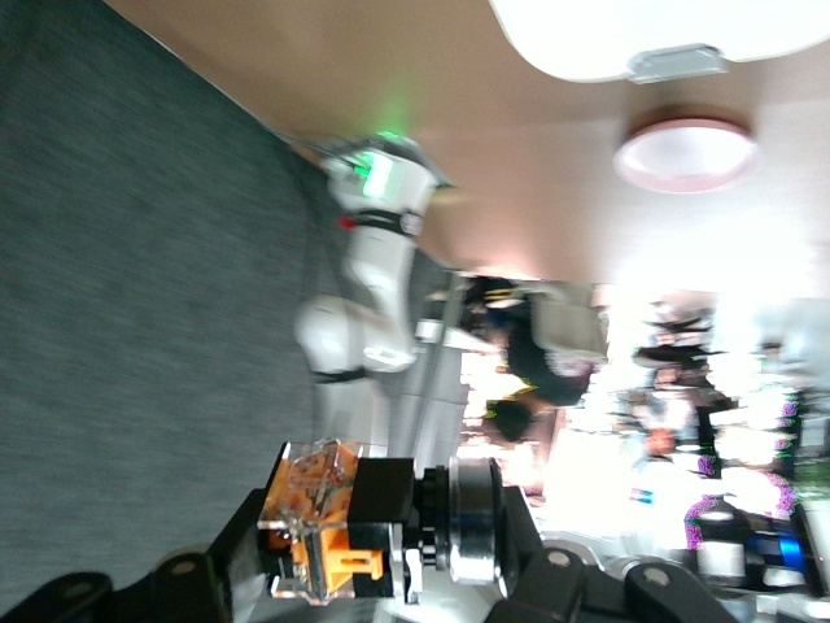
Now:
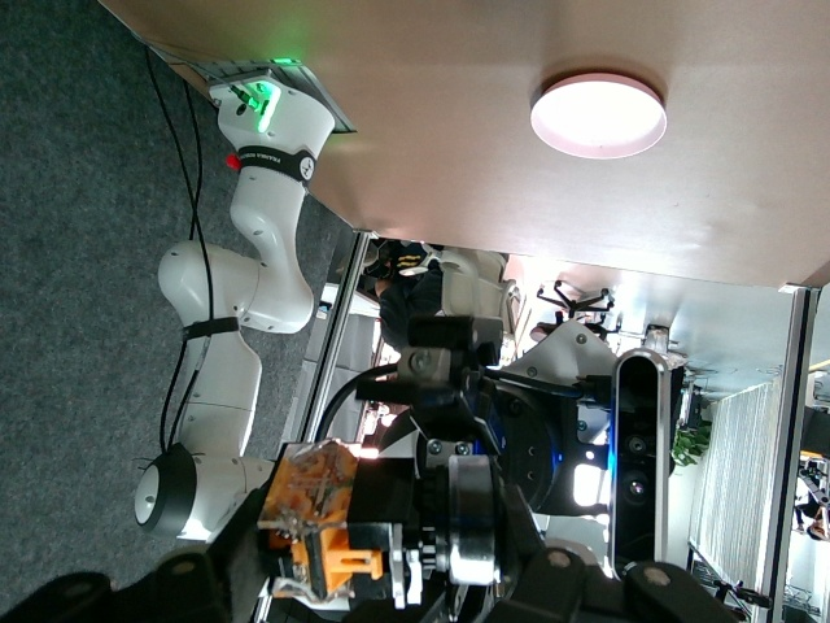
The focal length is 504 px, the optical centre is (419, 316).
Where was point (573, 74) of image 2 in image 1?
[658, 122]
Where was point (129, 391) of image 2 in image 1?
[260, 427]
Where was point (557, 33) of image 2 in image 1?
[638, 90]
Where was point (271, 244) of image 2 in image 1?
[382, 294]
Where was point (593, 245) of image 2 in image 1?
[690, 272]
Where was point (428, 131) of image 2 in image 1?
[518, 180]
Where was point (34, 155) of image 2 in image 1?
[193, 233]
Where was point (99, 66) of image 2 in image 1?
[238, 155]
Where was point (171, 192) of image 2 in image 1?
[292, 252]
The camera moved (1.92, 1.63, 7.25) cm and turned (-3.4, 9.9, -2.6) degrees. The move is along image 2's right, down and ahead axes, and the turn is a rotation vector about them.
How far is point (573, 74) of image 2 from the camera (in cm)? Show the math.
Same point in image 1: (658, 122)
Lens distortion: small
With the camera's turn undone = (658, 122) rotated by (3.4, -9.9, 2.6) degrees = (571, 110)
Parallax in y = 110 - 74 = 36 px
Pixels from centre = 110 - 316 = -206 px
Depth = (focal length * move down - pixels from centre * move ahead) / parallax = (504 * 1.63 - (-206) * 7.25) / 36 = (821.52 - (-1493.5)) / 36 = 2315.02 / 36 = 64.3 cm
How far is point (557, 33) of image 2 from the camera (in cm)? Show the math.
Same point in image 1: (638, 90)
Lens distortion: small
With the camera's turn undone = (638, 90) rotated by (3.4, -9.9, 2.6) degrees = (555, 76)
Parallax in y = 76 - 33 = 43 px
Pixels from centre = 76 - 316 = -240 px
Depth = (focal length * move down - pixels from centre * move ahead) / parallax = (504 * 1.63 - (-240) * 7.25) / 43 = (821.52 - (-1740)) / 43 = 2561.52 / 43 = 59.6 cm
